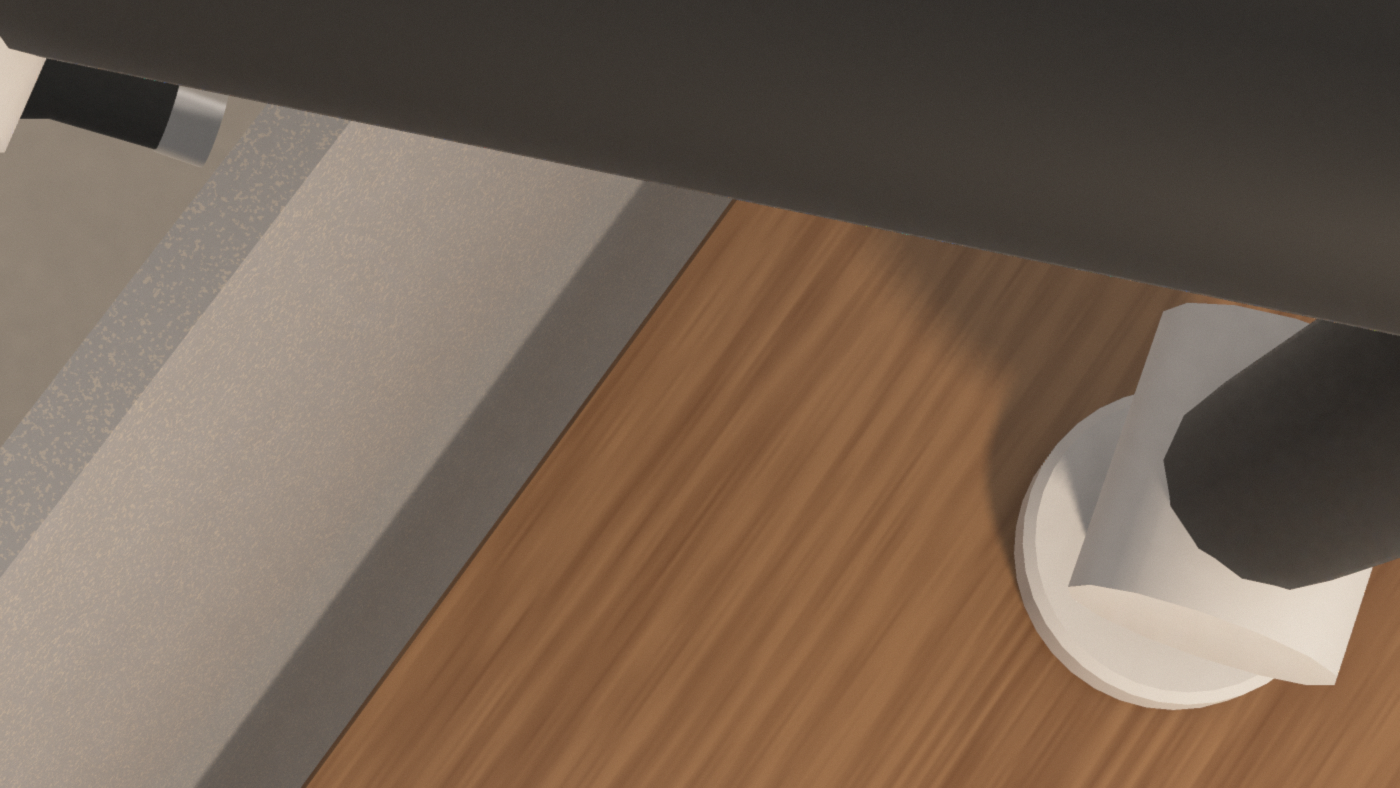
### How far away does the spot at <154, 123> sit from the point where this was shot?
roughly 0.868 m

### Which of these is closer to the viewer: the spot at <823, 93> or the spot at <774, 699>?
the spot at <823, 93>

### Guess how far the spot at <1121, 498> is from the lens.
roughly 0.780 m

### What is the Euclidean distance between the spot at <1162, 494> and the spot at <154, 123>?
roughly 0.363 m

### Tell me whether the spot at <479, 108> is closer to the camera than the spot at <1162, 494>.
yes

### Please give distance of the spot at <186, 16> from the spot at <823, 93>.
roughly 0.136 m

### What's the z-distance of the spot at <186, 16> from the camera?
roughly 0.512 m

